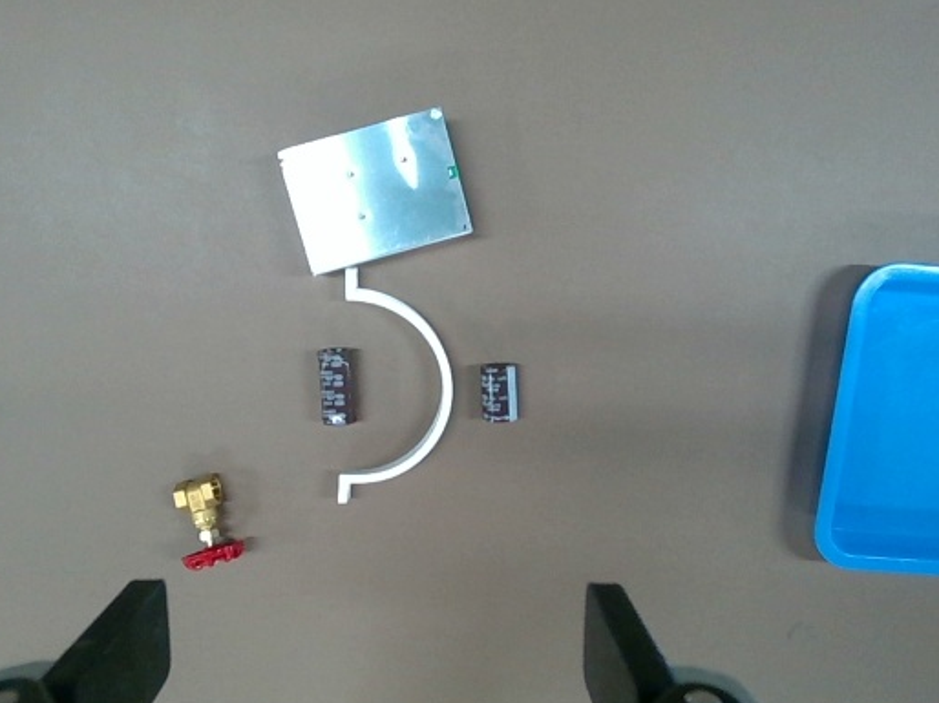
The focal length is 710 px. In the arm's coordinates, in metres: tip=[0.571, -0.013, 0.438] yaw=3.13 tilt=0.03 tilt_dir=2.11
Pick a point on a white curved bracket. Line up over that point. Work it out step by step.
White curved bracket: at (368, 296)
Where the gripper would land: (401, 370)
Error right in the image ≈ -0.026 m
Error up in the image ≈ 0.064 m
Image right, in the arm's axes = (cos(yaw), sin(yaw)) = (cos(3.13), sin(3.13)) = (-1.000, 0.012)
Image up, in the arm's axes = (-sin(yaw), cos(yaw)) = (-0.012, -1.000)
Move = error right × image right + error up × image up = -0.026 × (-1.000, 0.012) + 0.064 × (-0.012, -1.000) = (0.025, -0.064) m
New position = tip + move = (0.571, -0.013) + (0.025, -0.064) = (0.596, -0.077) m
Length of the move = √(0.025² + (-0.064)²) = 0.069 m
Lined up before moving (within 0.02 m)? 0.069 ≥ 0.02, so no
